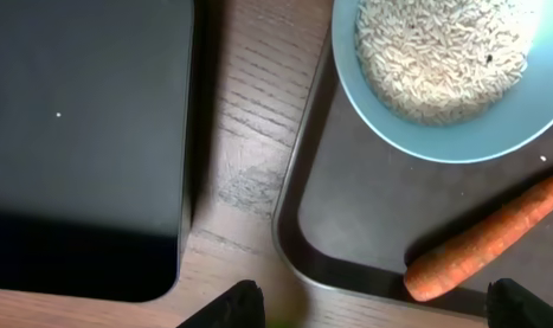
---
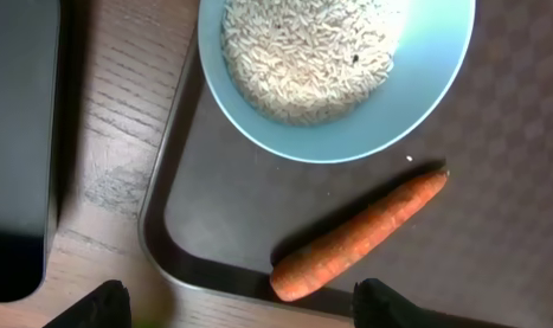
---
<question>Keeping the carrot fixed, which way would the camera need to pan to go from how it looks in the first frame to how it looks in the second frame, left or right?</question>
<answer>right</answer>
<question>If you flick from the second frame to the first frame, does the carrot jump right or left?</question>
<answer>right</answer>
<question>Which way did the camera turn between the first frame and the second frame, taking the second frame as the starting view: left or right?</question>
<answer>left</answer>
